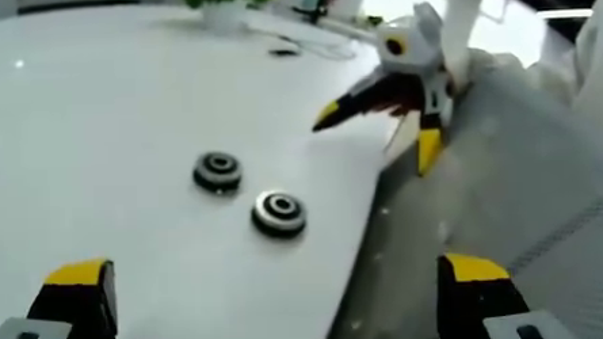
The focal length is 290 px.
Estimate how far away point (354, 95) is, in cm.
36.3
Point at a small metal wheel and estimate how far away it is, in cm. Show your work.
Location: (277, 212)
Edge pixels: (252, 215), (305, 215)
Size in pixels = 305 − 252 = 53 px
Physical size ≈ 4.1 cm
Depth = focal length × physical size ÷ size in pixels = 290 × 4.1 ÷ 53 = 22.4 cm
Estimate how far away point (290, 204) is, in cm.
22.2
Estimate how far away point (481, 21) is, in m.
3.755
